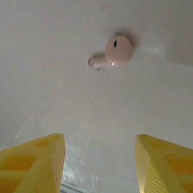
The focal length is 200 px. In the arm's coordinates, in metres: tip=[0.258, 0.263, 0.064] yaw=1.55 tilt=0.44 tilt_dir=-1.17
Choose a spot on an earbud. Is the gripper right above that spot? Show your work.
Earbud: at (118, 49)
Where the gripper would land: (130, 81)
Gap right in the image ≈ -0.009 m
Gap up in the image ≈ 0.025 m
Image right, in the arm's axes = (cos(yaw), sin(yaw)) = (cos(1.55), sin(1.55)) = (0.021, 1.000)
Image up, in the arm's axes = (-sin(yaw), cos(yaw)) = (-1.000, 0.021)
Move = gap right * image right + gap up * image up = -0.009 * (0.021, 1.000) + 0.025 * (-1.000, 0.021) = (-0.025, -0.008) m
Goal = tip + move = (0.258, 0.263) + (-0.025, -0.008) = (0.233, 0.255) m
Length of the move = sqrt((-0.025)^2 + (-0.008)^2) = 0.026 m
Lined up (within 0.02 m)? 0.026 >= 0.02, so no
